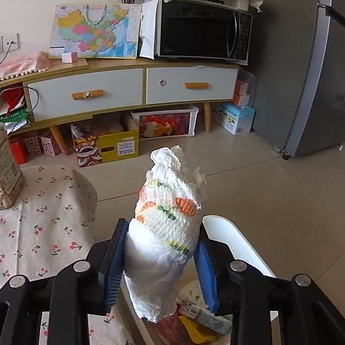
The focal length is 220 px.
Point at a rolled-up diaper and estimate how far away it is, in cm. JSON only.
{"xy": [163, 231], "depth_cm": 9.6}
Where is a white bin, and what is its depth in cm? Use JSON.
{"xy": [234, 238], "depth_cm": 37.1}
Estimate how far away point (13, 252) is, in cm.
24.9
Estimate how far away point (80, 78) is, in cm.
75.7
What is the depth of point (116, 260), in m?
0.087
